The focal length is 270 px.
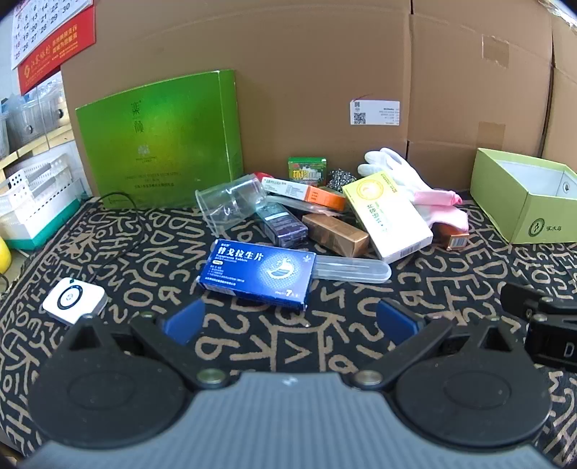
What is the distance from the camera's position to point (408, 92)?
341 millimetres

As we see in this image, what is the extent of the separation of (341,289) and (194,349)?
0.492 feet

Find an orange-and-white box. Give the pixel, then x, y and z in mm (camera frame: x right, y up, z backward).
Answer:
[307,189], at (20, 54, -316)

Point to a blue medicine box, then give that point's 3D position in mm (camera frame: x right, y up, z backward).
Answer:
[258, 274], at (-30, -38, -253)

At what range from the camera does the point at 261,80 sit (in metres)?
0.353

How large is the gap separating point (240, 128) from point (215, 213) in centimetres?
16.9

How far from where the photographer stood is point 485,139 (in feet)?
1.200

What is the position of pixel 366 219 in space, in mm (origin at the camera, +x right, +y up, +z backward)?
(89, 18, -305)

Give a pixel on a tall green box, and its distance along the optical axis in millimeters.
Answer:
(162, 141), 344 millimeters

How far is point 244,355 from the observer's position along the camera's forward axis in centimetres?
20.1

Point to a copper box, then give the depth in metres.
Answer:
[335, 235], 0.298 metres

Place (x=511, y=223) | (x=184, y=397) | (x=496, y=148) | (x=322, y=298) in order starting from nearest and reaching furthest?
(x=184, y=397), (x=322, y=298), (x=511, y=223), (x=496, y=148)

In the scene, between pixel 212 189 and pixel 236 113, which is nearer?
pixel 212 189

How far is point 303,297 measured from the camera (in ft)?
0.763

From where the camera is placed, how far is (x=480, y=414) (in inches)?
1.47

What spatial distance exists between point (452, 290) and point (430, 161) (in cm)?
25.7

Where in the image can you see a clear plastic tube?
(353, 269)

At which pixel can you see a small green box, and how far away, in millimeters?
(307, 170), 415 millimeters

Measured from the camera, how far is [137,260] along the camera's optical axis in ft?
1.003

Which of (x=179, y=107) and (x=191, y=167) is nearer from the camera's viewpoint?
(x=179, y=107)

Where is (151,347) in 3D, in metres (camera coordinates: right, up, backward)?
(-0.043, -0.035, -0.070)

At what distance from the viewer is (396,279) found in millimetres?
267

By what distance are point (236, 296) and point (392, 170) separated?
27.3 centimetres
